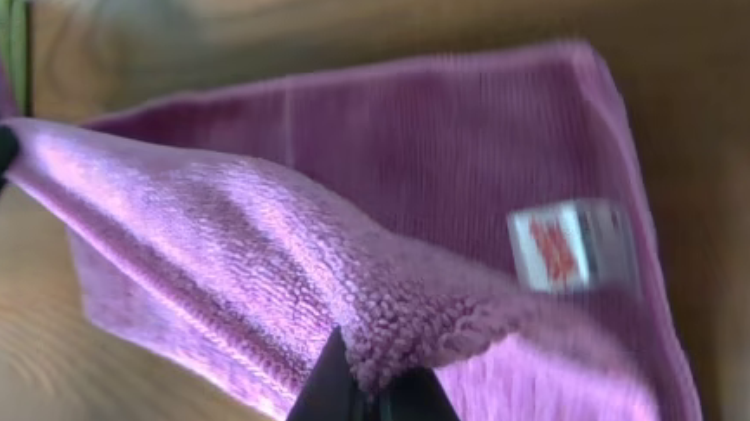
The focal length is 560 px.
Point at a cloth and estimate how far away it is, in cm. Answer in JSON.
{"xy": [6, 0], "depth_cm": 46.4}
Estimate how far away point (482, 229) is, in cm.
15.6
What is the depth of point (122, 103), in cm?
34.1
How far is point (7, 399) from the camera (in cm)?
52.3
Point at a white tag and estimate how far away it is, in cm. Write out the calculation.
Pixel: (570, 234)
Opposite edges: (513, 246), (633, 246)
Span in the image = 633 - 513 = 120 px
Real span ~ 2.9 cm
Depth = focal length * real span / span in the image = 560 * 2.9 / 120 = 13.5 cm
